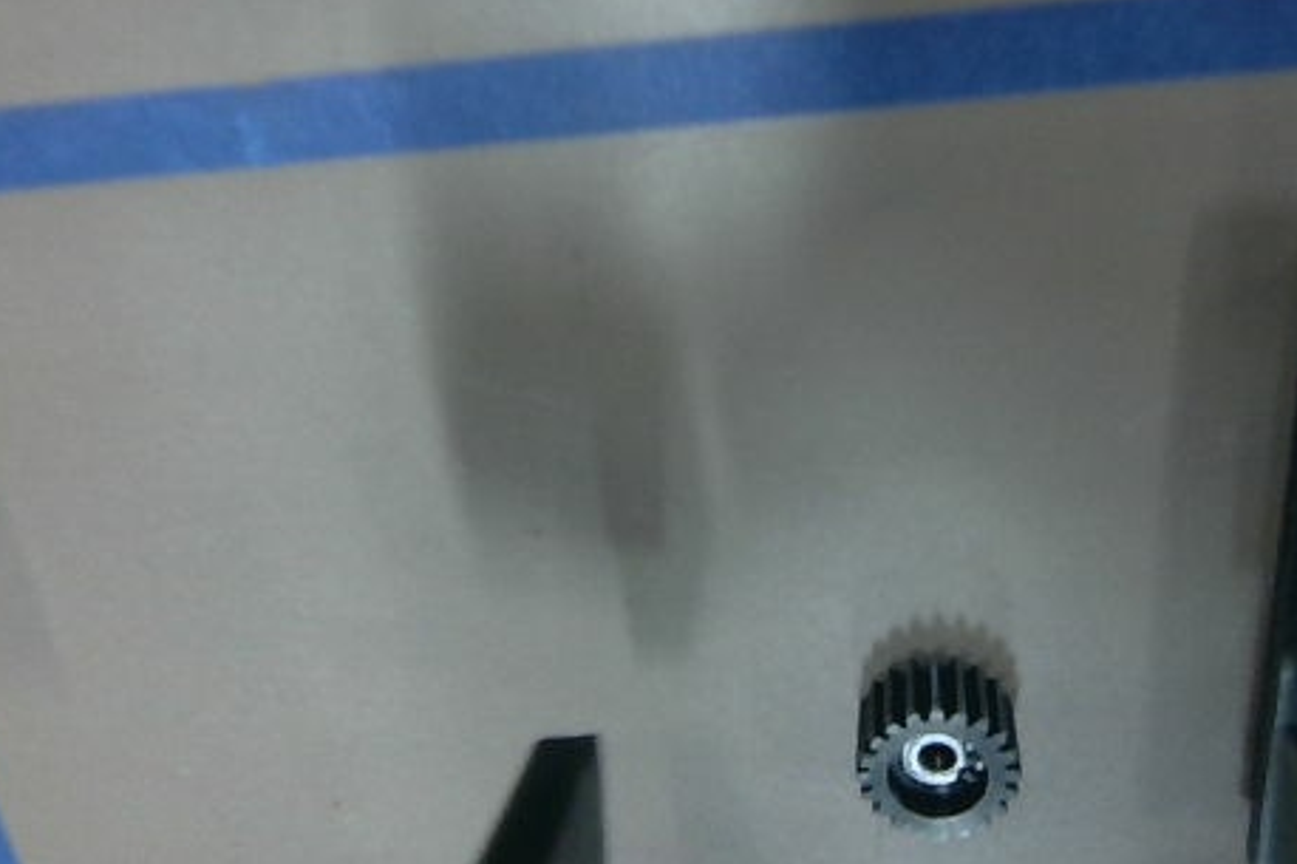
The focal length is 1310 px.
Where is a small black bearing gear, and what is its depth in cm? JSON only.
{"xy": [933, 743], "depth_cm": 17.5}
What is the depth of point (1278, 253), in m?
0.154
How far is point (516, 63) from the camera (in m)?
0.149
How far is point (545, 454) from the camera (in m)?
0.168
